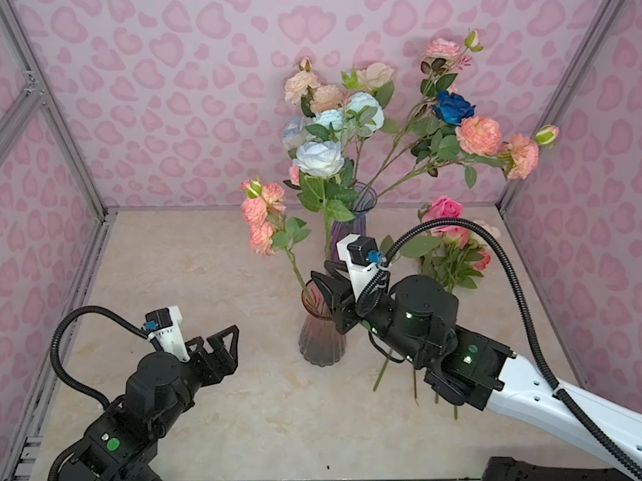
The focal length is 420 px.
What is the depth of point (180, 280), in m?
1.079
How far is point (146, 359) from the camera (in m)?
0.572
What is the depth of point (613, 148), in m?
0.879
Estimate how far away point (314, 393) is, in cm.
88.7
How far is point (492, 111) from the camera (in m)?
1.036
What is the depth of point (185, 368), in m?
0.653
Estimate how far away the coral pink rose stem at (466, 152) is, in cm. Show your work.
Edge pixels: (463, 118), (469, 186)
True size ≈ 12.2 cm
Size in pixels = √((469 − 463)² + (186 − 118)²) = 68 px
Depth = focal length × true size / size in pixels = 420 × 12.2 / 68 = 75.4 cm
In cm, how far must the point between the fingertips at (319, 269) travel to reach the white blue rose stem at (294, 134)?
29.6
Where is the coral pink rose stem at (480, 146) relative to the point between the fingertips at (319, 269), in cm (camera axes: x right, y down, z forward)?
26.6, -20.0, 1.4
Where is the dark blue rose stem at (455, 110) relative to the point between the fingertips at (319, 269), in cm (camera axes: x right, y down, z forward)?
24.7, -27.6, 7.0
